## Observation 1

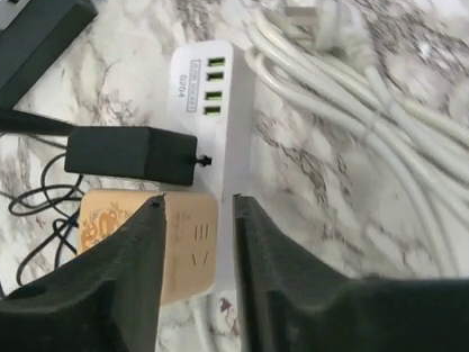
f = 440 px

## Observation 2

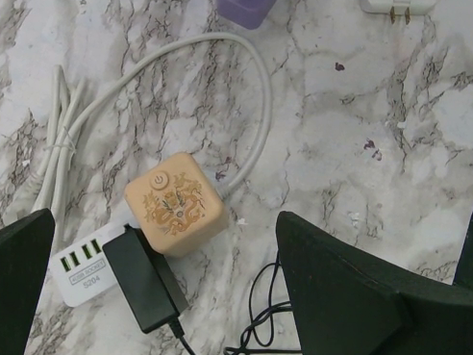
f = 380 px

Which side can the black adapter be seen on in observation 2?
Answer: left
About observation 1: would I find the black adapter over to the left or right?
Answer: left
